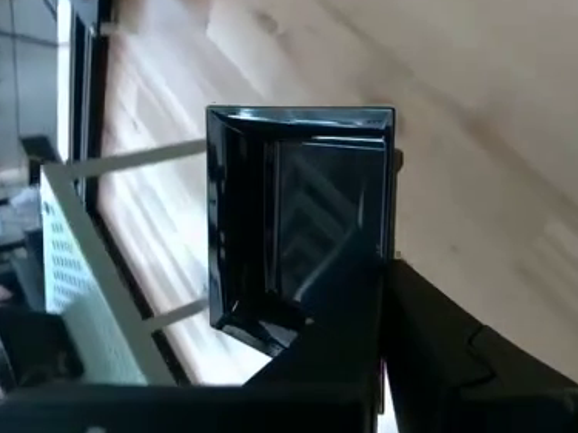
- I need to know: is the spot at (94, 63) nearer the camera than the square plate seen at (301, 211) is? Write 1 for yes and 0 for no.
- 0
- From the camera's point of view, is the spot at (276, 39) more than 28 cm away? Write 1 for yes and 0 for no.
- 1
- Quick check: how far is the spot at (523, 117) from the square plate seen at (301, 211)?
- 15 cm.
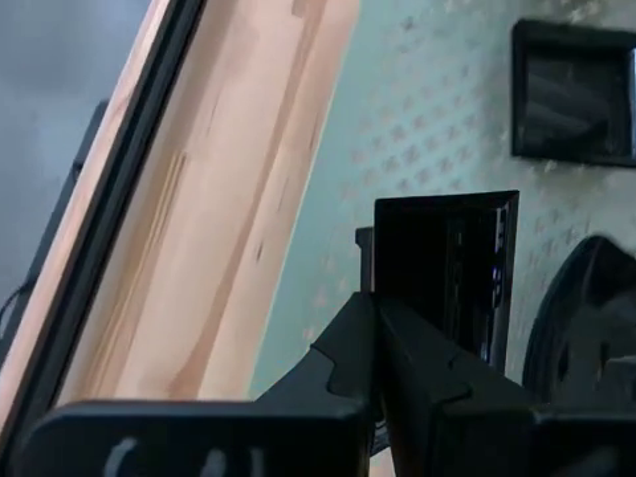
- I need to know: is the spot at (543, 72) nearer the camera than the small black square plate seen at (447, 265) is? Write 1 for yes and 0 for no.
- 0
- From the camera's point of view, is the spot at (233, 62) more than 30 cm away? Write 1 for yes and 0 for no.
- 1
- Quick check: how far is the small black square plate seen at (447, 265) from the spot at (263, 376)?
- 10 cm.
